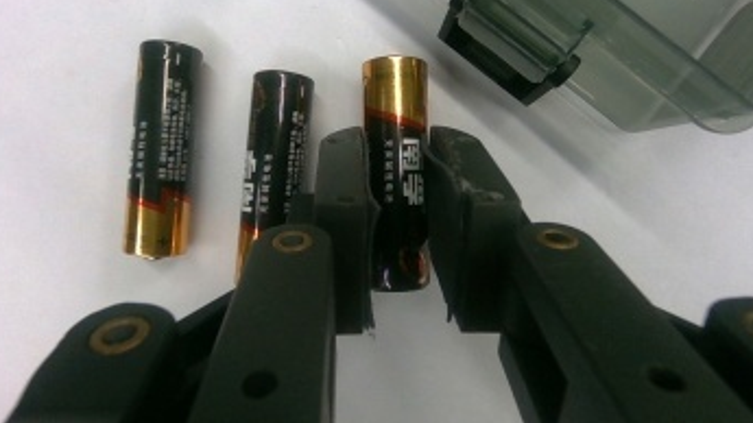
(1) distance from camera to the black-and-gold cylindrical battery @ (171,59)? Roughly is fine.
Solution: Roughly 0.11 meters.
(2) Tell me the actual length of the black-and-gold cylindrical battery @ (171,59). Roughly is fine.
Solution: Roughly 0.05 meters.
